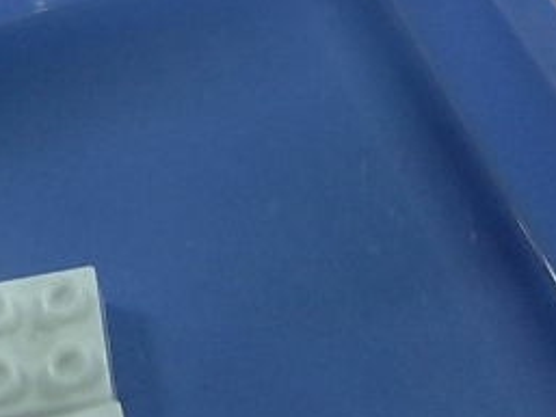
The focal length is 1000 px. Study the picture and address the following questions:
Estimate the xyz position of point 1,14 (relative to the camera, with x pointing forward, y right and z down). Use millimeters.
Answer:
(287, -82, -58)

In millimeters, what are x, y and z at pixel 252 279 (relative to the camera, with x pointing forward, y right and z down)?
(251, -7, 17)

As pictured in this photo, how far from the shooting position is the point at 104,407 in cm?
21.4

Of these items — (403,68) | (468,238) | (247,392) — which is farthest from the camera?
(403,68)

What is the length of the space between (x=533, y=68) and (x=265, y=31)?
78 millimetres

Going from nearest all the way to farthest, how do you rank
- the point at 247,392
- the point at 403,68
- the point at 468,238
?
the point at 247,392
the point at 468,238
the point at 403,68

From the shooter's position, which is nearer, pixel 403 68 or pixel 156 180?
pixel 156 180

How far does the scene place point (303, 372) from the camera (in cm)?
23.9

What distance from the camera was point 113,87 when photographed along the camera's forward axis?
279mm

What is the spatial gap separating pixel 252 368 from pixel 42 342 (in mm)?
50

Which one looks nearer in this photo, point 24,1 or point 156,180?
point 156,180

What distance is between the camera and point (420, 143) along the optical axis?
0.272 m

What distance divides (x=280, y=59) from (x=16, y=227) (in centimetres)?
8.9

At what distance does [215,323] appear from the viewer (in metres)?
0.245

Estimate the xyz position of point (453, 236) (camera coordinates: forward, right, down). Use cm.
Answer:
(25.8, 4.3, 0.7)

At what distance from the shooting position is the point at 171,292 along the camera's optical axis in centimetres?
24.8

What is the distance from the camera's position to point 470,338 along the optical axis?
0.804 ft

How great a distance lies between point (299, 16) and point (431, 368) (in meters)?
0.111

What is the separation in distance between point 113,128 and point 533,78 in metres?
0.110

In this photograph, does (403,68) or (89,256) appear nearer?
(89,256)

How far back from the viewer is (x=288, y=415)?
23.4 cm

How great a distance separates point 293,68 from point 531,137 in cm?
6.7

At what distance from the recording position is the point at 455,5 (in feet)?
0.909
